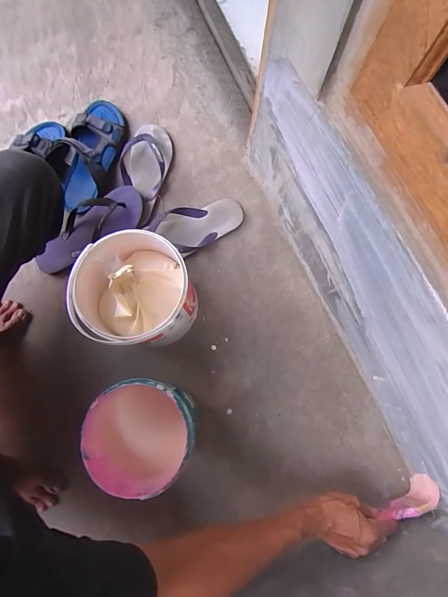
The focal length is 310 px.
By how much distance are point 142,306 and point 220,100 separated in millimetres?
560

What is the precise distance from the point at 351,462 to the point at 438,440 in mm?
177

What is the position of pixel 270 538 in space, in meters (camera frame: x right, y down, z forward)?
(0.060, 0.309, 0.403)

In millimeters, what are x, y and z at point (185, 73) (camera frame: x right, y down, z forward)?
(-94, -547, 762)

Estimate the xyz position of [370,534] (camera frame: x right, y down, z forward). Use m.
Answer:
(0.212, 0.340, 0.453)

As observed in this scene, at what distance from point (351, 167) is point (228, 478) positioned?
0.558 metres

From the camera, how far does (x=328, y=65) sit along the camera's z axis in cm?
38.0

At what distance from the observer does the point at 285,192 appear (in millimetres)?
608

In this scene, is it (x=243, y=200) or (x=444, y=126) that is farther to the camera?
(x=243, y=200)

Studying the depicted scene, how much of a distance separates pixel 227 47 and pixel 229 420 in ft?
3.289

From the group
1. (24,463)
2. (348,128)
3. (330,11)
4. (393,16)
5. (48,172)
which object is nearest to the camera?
(393,16)

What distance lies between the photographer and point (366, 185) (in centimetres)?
39.6

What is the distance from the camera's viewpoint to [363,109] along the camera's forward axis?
0.358 m

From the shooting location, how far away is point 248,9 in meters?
1.014

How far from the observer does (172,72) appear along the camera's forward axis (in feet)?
2.522

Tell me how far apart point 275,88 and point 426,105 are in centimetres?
27.3

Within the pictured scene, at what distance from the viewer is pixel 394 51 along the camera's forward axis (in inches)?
11.66

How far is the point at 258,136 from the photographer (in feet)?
2.018

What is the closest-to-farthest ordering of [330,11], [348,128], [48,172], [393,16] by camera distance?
[393,16]
[330,11]
[348,128]
[48,172]

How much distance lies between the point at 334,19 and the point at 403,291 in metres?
0.323

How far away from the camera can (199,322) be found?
2.168 ft

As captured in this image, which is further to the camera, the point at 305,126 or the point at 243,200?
the point at 243,200

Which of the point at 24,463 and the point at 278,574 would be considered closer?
the point at 278,574
